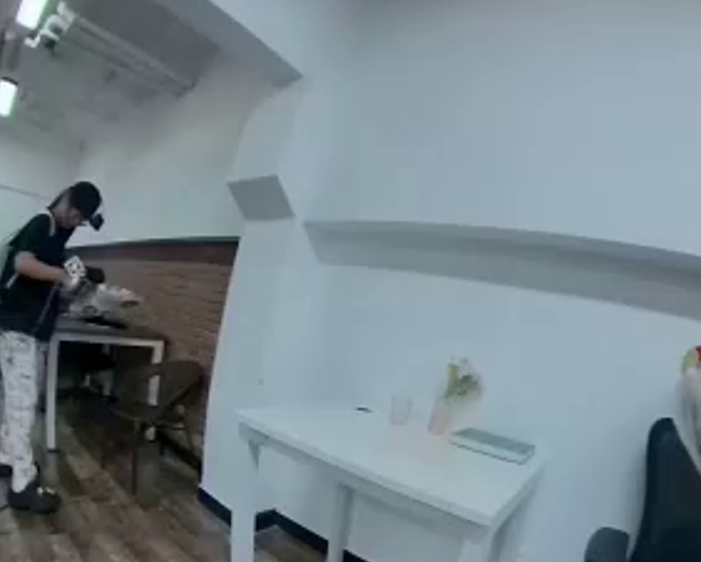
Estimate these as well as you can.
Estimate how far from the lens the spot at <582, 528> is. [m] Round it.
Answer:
0.9
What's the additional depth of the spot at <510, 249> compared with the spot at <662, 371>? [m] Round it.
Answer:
0.4
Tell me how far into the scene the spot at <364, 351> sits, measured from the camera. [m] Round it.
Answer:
1.6
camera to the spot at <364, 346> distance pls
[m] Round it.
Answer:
1.6
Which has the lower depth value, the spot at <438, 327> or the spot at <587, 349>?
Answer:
spot at <587, 349>
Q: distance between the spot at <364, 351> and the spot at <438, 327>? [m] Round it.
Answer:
0.4
